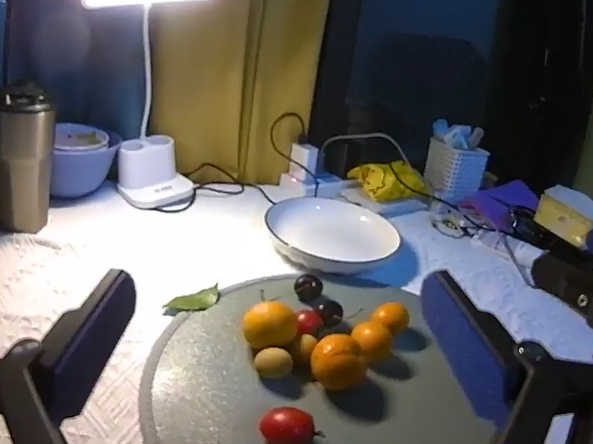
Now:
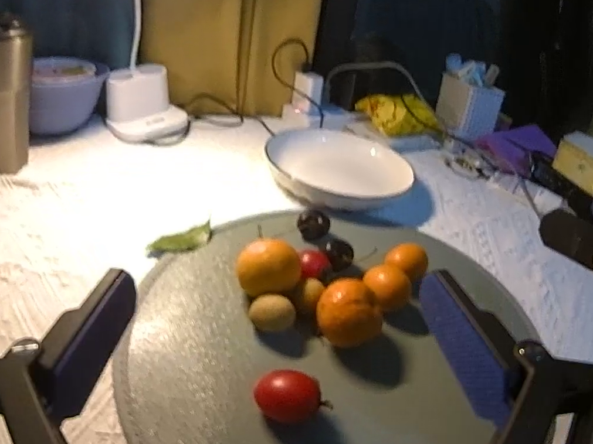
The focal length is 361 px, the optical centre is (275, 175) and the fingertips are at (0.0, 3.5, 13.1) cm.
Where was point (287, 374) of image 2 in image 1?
[286, 410]
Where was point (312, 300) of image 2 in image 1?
[307, 352]
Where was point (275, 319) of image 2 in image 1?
[276, 368]
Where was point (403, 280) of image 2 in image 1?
[385, 334]
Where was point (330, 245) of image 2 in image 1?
[323, 306]
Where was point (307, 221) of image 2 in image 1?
[303, 284]
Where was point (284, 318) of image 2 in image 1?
[284, 367]
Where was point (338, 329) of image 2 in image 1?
[329, 374]
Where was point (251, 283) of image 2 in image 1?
[255, 338]
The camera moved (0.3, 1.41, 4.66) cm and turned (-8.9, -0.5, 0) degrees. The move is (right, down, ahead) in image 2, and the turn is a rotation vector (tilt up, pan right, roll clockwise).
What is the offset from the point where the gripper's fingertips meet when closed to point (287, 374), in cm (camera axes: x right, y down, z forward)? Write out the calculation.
In image 1: (286, 410)
Lens distortion: too large to triangulate
Depth by eye ≈ 15.8 cm
Right of the camera ≈ 0.6 cm
Down from the camera ≈ 9.8 cm
From the fingertips = (right, down, depth) - fingertips = (0.6, 9.8, 15.8) - (0.0, 3.5, 13.1) = (0.6, 6.3, 2.7) cm
Between the fingers? no
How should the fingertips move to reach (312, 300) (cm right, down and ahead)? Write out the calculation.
In image 1: (307, 352)
Lens distortion: too large to triangulate
Depth by eye ≈ 22.3 cm
Right of the camera ≈ 2.4 cm
Down from the camera ≈ 8.1 cm
From the fingertips = (right, down, depth) - fingertips = (2.4, 8.1, 22.3) - (0.0, 3.5, 13.1) = (2.4, 4.6, 9.2) cm
Between the fingers? no
